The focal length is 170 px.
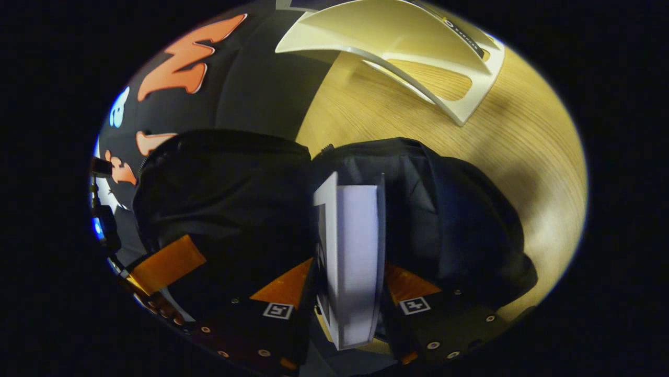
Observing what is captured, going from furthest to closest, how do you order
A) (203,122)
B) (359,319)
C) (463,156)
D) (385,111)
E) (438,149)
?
(203,122)
(385,111)
(438,149)
(463,156)
(359,319)

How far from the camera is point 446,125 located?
0.459 feet

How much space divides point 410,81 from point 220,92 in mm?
514

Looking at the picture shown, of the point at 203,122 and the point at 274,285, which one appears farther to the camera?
the point at 203,122

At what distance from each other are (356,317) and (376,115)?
28.7 cm

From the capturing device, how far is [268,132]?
0.525 meters

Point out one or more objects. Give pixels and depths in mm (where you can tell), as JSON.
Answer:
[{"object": "open schoolbag", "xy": [445, 209]}, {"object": "bookshelf", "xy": [418, 42]}, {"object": "book", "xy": [353, 252], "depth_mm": 84}]

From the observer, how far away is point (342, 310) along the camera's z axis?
0.251 ft

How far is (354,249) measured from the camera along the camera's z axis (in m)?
0.084

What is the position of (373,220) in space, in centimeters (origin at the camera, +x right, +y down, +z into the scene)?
(2.1, 1.7, 8.7)

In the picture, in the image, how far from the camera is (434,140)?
0.516 feet

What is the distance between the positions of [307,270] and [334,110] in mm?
381

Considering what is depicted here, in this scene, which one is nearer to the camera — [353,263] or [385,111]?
[353,263]

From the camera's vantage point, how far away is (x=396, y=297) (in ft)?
0.226

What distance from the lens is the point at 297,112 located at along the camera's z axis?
1.655 feet

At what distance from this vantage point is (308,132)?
487 mm

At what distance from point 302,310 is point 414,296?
0.059 metres

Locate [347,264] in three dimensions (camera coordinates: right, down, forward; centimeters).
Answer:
(0.7, 4.4, 8.3)
